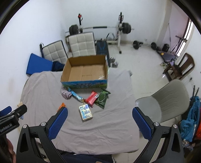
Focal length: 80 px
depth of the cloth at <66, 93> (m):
0.553
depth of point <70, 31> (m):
1.408
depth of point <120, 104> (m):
0.529
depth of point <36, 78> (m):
0.662
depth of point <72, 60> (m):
0.643
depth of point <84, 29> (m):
1.691
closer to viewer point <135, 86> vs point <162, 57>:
point <135, 86>
